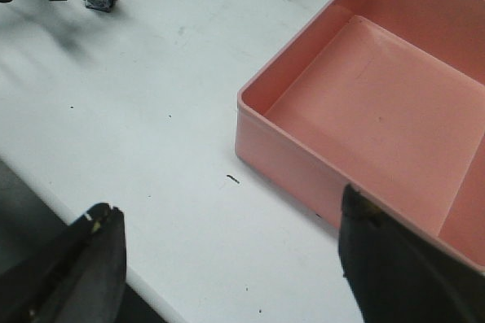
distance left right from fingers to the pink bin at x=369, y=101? Right by 17.6 centimeters.
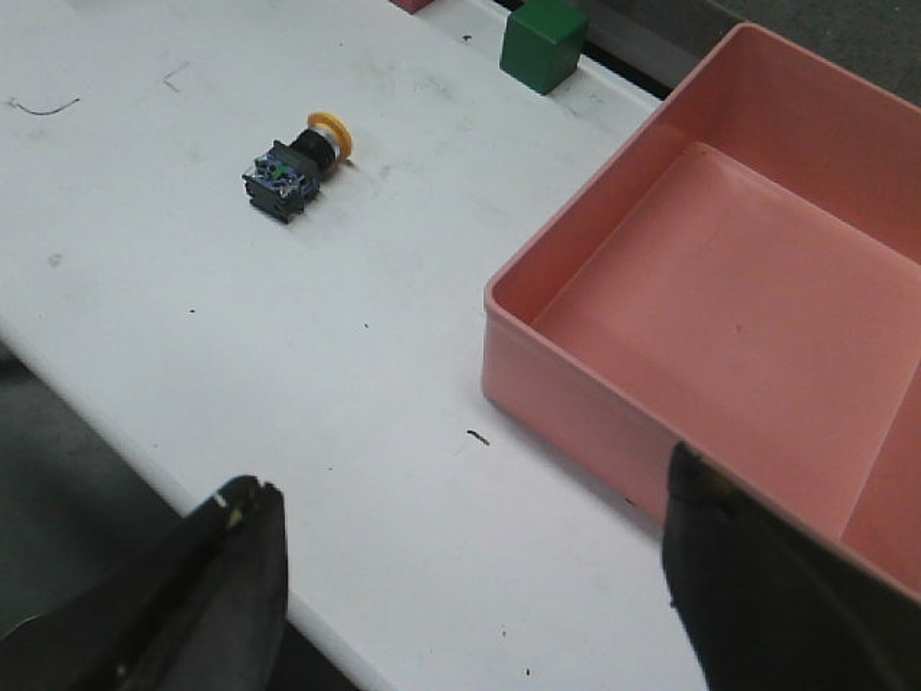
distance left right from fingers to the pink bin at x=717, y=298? Right by 17.4 centimeters.
